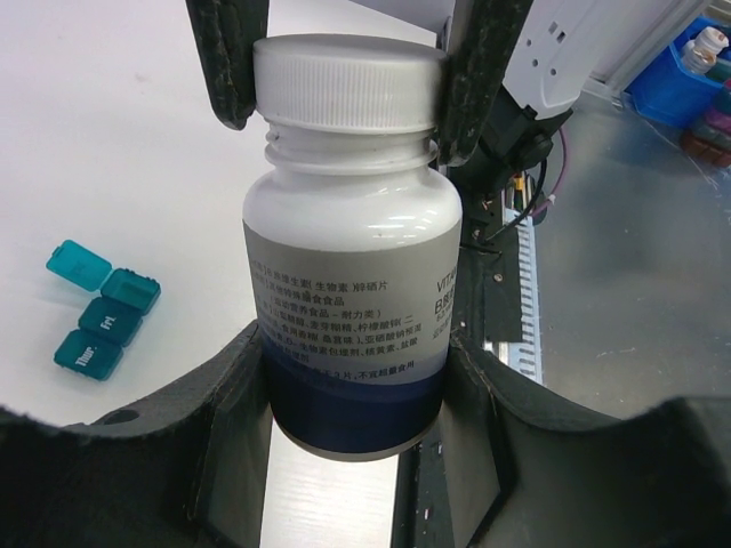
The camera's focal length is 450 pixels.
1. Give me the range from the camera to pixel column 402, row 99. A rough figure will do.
8cm.
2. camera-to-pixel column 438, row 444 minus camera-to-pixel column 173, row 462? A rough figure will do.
34cm.
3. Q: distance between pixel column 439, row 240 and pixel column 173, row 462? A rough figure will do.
6cm.
